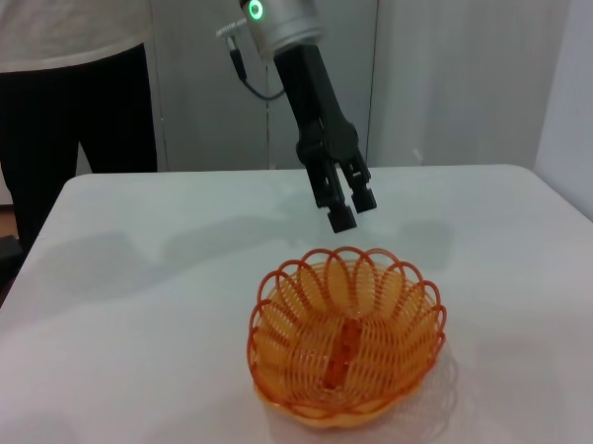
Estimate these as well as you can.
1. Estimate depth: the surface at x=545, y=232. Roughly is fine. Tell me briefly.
Approximately 67 cm.
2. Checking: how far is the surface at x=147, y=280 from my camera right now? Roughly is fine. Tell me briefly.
Maybe 54 cm.
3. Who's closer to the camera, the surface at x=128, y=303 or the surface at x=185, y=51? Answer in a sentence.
The surface at x=128, y=303 is closer to the camera.
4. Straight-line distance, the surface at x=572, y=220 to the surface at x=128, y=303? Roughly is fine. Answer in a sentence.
It comes to 50 cm.
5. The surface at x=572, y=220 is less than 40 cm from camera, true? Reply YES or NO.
NO
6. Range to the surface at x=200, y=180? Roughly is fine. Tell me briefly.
Somewhere near 73 cm.
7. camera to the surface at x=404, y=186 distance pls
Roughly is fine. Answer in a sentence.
It's 75 cm away.
